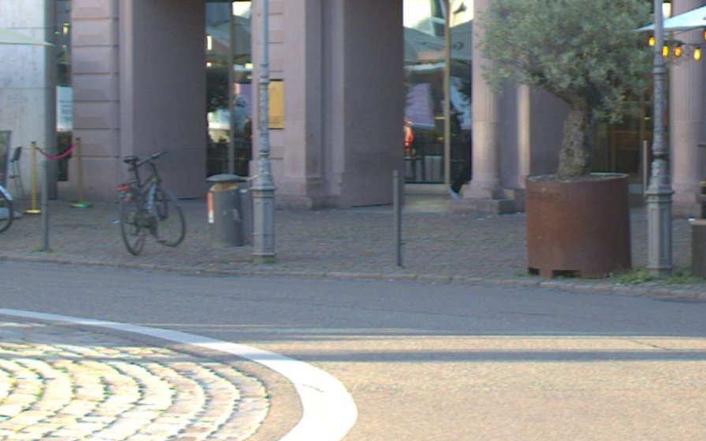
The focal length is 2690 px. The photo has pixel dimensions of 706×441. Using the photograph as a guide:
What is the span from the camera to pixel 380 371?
14.9m

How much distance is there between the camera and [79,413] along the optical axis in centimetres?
1256

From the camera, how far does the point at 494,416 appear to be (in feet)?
41.5

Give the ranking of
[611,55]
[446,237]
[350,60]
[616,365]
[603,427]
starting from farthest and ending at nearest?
[350,60]
[446,237]
[611,55]
[616,365]
[603,427]

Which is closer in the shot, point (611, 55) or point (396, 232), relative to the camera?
point (611, 55)

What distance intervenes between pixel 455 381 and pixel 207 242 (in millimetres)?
15342

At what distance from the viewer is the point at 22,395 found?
1333cm

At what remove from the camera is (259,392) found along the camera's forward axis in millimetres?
13661

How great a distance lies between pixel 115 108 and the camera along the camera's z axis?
37.7 m

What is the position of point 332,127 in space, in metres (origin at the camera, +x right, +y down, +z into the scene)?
(-0.27, -1.22, 35.49)

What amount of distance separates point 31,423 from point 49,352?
3.80m

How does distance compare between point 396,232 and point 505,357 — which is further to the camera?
point 396,232

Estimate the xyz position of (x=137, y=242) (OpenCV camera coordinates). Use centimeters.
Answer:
(-234, 24, 2930)

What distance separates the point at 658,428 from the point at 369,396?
177cm

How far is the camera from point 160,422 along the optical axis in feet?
39.9

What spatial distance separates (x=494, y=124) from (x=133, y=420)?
25691 mm

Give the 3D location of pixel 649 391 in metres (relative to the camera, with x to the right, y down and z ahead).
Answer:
(1.50, 0.86, 13.66)

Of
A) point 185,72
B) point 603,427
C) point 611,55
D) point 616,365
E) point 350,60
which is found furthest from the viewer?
point 185,72

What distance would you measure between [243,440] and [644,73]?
1333 cm

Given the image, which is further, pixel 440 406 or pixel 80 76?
pixel 80 76

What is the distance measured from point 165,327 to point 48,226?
547 inches

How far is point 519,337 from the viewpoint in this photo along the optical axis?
17.2 metres

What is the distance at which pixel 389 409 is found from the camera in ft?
42.5
